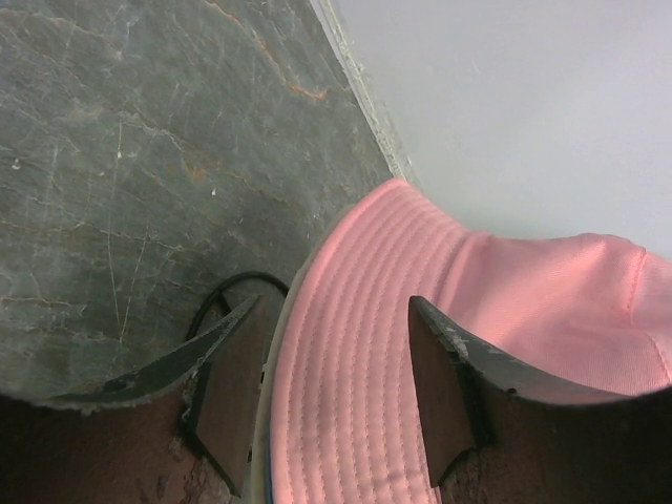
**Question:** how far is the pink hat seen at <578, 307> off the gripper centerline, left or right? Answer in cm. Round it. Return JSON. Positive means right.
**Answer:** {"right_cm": 11}

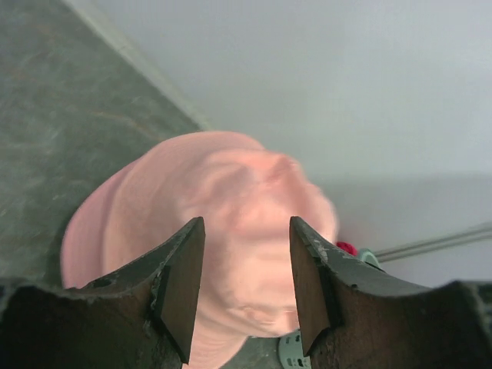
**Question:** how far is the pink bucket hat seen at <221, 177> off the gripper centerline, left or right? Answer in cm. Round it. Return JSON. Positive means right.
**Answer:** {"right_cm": -2}

